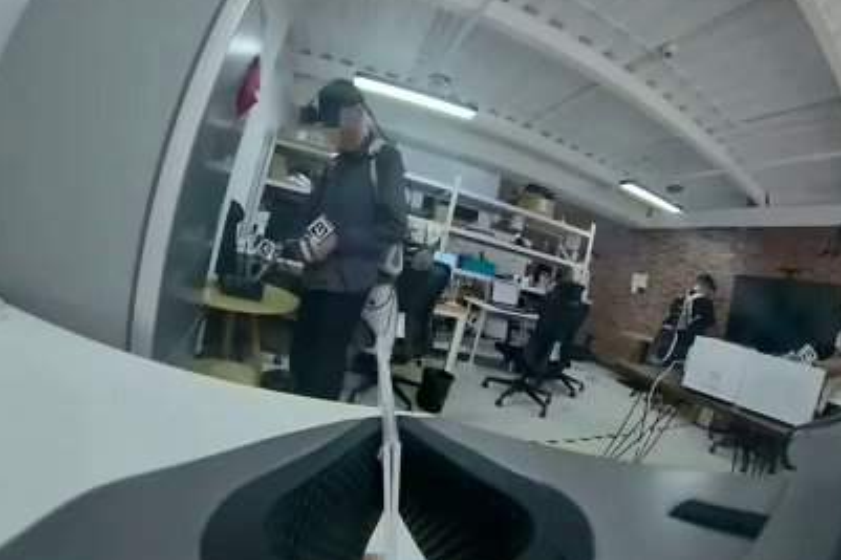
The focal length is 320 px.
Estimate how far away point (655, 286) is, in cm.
416.6
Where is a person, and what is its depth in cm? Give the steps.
Position in the image: (349, 221)
Endpoints: (298, 234), (398, 248)
Size in pixels = sqrt((398 - 298)^2 + (248 - 234)^2) = 101 px
True size ≈ 38.9 cm
Distance = focal length * true size / size in pixels = 320 * 38.9 / 101 = 123.2 cm
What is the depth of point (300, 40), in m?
2.94
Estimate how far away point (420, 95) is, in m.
2.76
